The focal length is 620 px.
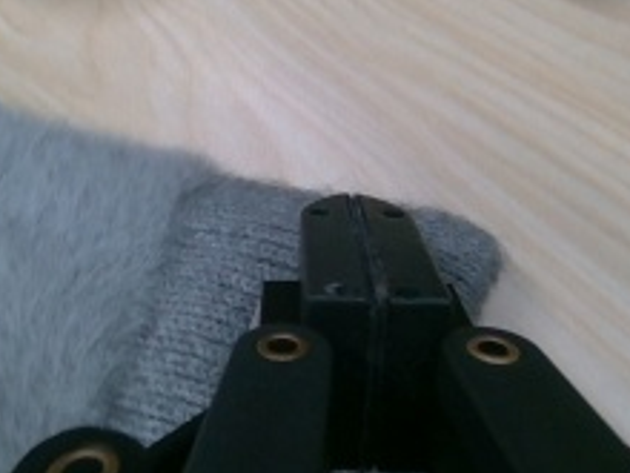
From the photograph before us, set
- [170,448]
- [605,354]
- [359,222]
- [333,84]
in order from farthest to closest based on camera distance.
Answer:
1. [333,84]
2. [605,354]
3. [359,222]
4. [170,448]

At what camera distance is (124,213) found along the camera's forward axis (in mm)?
129

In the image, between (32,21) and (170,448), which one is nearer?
(170,448)

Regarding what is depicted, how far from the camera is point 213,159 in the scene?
0.154 meters

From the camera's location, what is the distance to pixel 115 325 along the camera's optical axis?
10.9cm

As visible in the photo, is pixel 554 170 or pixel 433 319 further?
pixel 554 170

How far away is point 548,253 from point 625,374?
3.0cm

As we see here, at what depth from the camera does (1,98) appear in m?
0.161

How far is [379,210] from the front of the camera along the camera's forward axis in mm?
104

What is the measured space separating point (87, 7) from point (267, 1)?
5.2cm

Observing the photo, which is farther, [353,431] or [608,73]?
[608,73]

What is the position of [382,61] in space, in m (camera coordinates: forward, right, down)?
(0.166, 0.018, -0.047)

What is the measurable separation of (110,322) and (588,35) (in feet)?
0.476

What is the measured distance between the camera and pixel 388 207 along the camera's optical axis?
106mm

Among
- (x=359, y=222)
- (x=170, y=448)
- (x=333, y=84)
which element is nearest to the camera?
(x=170, y=448)

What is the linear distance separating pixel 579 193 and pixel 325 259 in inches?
3.69

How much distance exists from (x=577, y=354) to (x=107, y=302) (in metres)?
0.098

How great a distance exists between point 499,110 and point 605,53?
1.41 inches

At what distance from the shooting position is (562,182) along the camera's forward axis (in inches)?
6.07

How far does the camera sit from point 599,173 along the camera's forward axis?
0.155 m

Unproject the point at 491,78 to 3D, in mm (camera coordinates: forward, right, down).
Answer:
(165, 47, -42)

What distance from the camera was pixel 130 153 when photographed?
0.478 ft

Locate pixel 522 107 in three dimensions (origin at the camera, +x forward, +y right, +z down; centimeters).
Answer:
(16.2, 5.4, -3.4)
